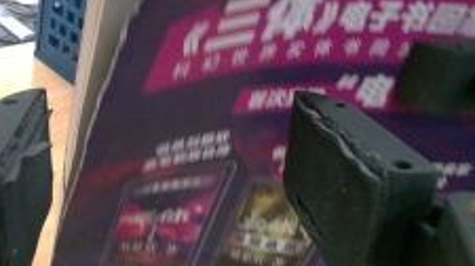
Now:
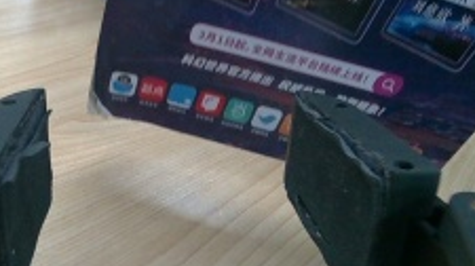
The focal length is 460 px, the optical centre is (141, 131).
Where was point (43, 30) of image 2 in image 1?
hidden
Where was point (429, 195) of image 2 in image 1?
on the gripper
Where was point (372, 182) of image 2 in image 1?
on the gripper
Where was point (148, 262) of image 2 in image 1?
out of view
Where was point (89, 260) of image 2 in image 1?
out of view
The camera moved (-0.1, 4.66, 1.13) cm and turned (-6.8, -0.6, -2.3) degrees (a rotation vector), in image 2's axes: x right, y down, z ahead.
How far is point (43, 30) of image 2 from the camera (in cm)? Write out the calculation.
In image 1: hidden, so can't triangulate
Estimated depth: about 36.2 cm
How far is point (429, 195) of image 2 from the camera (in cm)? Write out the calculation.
In image 1: it moves with the camera, so can't triangulate
Estimated depth: about 7.3 cm
